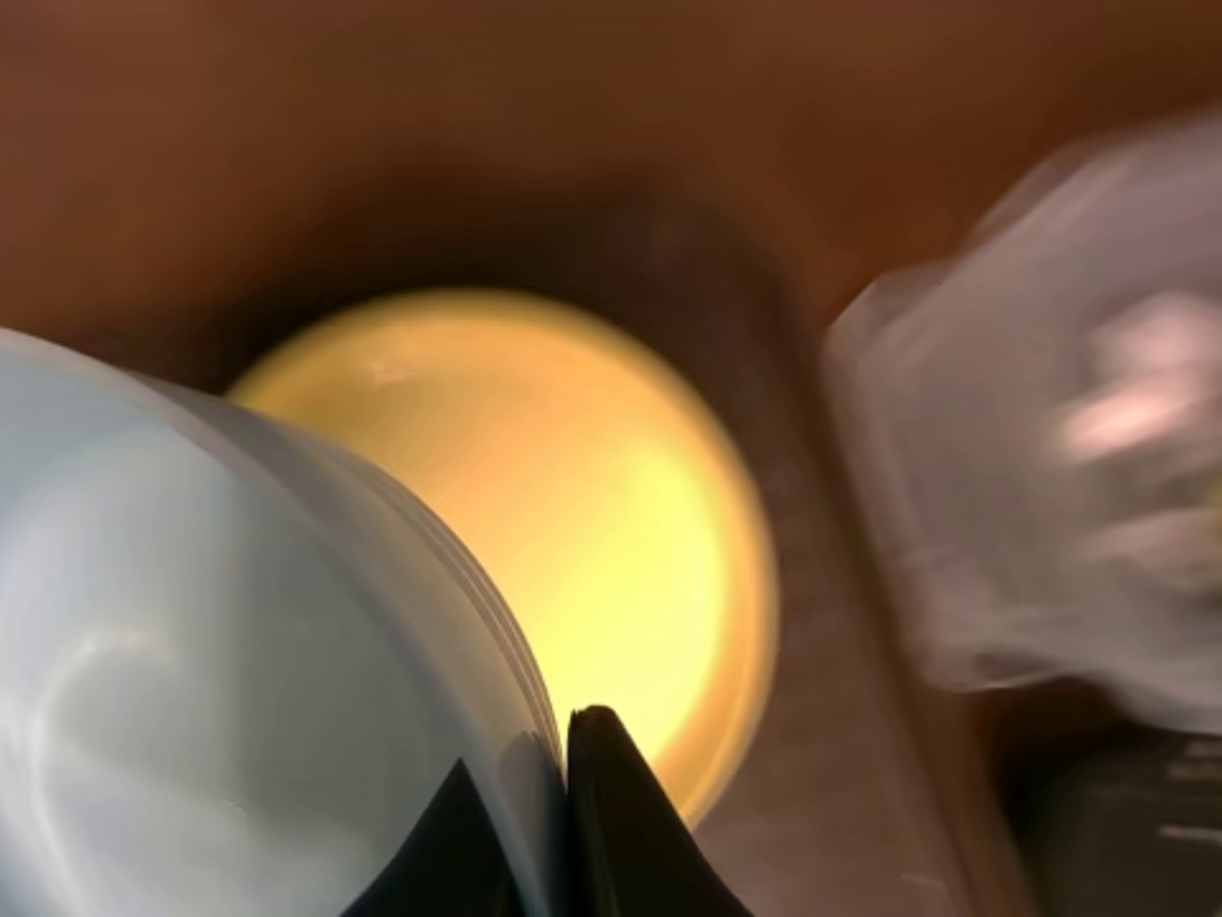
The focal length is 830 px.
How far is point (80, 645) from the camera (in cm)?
12.7
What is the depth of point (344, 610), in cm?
13.0
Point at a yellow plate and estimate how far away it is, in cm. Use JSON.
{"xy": [510, 406], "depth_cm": 28.0}
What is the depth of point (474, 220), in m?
0.303
